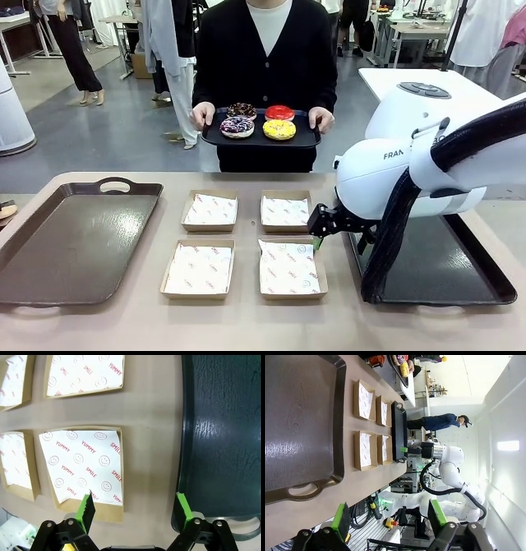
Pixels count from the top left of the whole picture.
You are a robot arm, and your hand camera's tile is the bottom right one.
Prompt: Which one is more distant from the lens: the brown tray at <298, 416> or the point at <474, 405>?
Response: the point at <474, 405>

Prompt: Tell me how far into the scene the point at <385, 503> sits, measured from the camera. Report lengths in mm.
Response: approx. 1031 mm

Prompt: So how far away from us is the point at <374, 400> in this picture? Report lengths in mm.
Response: approx. 642 mm

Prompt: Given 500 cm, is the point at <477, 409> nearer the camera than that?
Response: yes

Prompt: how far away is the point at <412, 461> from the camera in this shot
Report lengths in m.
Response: approx. 2.548 m

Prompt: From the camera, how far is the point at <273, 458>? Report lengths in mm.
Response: approx. 221 mm

